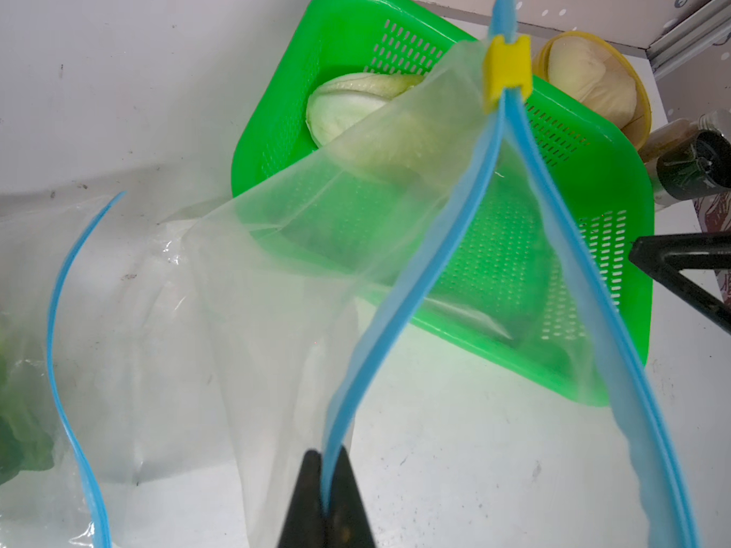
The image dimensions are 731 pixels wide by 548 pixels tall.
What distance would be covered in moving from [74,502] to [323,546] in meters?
0.290

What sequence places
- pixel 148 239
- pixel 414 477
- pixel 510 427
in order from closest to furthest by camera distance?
pixel 148 239, pixel 414 477, pixel 510 427

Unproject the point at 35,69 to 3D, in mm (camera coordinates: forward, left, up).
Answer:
(286, 303, 176)

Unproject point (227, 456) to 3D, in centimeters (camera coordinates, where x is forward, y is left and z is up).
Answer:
(28.9, 11.5, -14.0)

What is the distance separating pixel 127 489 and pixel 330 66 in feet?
1.289

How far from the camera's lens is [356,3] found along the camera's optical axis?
0.319m

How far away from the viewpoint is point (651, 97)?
2.014 ft

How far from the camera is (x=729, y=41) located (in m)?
0.613

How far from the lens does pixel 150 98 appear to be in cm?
32.1

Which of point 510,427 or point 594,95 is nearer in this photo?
point 510,427

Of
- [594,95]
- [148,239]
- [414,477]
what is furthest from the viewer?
[594,95]

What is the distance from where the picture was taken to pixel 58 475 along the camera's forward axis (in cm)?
24.2

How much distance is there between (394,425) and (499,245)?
0.733 feet

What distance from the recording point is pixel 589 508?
1.345ft

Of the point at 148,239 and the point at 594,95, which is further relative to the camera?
the point at 594,95

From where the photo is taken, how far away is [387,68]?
1.239 ft

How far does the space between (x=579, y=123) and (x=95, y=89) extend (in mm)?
478

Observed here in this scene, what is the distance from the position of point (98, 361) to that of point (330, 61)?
33.0cm

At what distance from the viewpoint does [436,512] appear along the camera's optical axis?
1.141 feet

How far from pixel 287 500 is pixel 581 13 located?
29.19 inches

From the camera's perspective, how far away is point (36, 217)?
10.44 inches

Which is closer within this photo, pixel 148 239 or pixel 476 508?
pixel 148 239

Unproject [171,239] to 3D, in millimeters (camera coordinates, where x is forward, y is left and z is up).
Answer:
(303, 175, 30)
